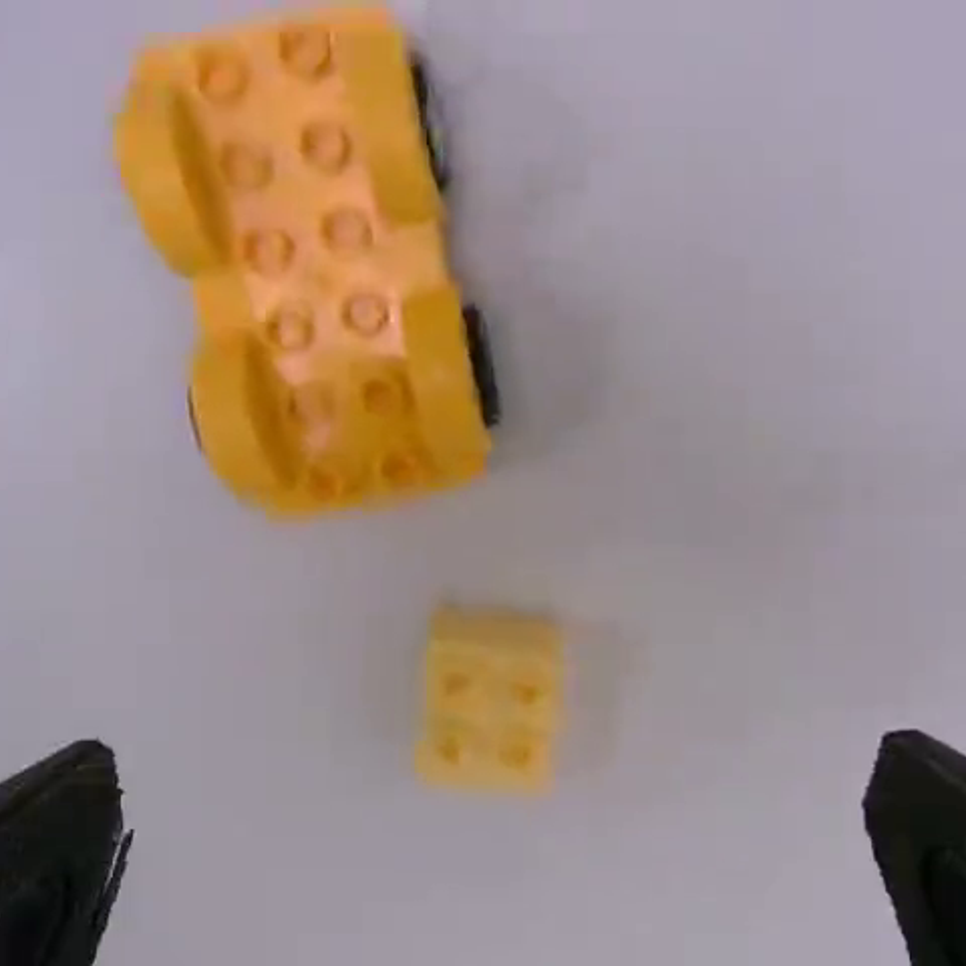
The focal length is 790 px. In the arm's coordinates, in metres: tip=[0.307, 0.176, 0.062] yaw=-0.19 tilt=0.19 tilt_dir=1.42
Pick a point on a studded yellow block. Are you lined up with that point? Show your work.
Studded yellow block: at (492, 701)
Spot straight below the gripper: (502, 531)
Gap right in the image ~ -0.002 m
Gap up in the image ~ -0.036 m
Image right, in the arm's axes = (cos(yaw), sin(yaw)) = (cos(-0.19), sin(-0.19)) = (0.982, -0.189)
Image up, in the arm's axes = (-sin(yaw), cos(yaw)) = (0.189, 0.982)
Move = gap right * image right + gap up * image up = -0.002 * (0.982, -0.189) + (-0.036) * (0.189, 0.982) = (-0.009, -0.035) m
Goal = tip + move = (0.307, 0.176) + (-0.009, -0.035) = (0.298, 0.141) m
Distance to move = sqrt((-0.009)**2 + (-0.035)**2) = 0.036 m
Lined up (within 0.02 m)? 0.036 >= 0.02, so no
